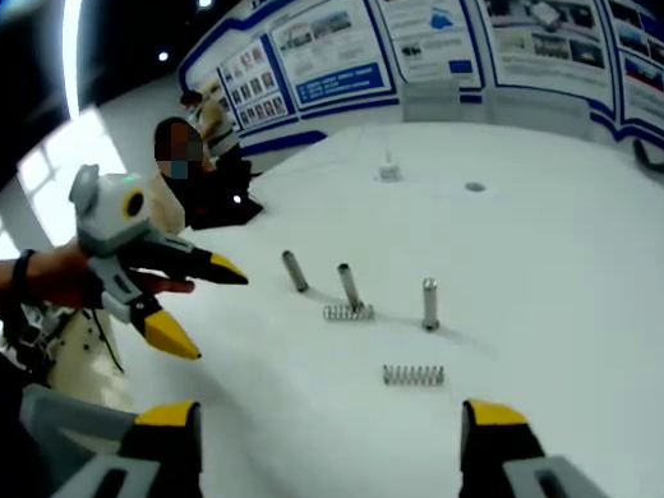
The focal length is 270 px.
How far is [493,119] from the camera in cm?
77.2

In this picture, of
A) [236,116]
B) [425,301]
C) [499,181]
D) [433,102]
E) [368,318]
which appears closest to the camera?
[425,301]

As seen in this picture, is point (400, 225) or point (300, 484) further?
point (400, 225)

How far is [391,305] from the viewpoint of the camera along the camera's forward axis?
27.0cm

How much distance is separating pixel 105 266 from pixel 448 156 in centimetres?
66.6

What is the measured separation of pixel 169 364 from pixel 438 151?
2.365ft

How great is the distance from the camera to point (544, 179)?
395mm

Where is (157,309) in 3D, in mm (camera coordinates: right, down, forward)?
(-131, 42, 167)

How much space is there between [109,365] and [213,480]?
2.242 metres

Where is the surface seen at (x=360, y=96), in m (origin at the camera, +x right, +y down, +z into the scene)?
(0.257, -1.409, 2.167)

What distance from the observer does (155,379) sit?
26.7cm

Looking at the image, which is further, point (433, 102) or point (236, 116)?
point (236, 116)

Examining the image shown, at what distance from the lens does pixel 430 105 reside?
1622mm

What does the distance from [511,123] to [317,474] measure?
1.083 m

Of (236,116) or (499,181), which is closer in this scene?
(499,181)

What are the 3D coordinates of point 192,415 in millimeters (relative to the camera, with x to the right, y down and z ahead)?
(-60, 69, 86)

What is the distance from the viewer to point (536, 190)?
1.214 feet

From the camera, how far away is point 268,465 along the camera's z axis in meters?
0.161

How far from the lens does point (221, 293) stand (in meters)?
0.381

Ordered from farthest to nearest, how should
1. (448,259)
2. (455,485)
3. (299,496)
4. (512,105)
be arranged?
(512,105)
(448,259)
(299,496)
(455,485)

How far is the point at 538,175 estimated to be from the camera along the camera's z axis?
1.352ft

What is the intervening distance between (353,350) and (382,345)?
0.028 m

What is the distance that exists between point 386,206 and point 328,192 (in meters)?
0.164
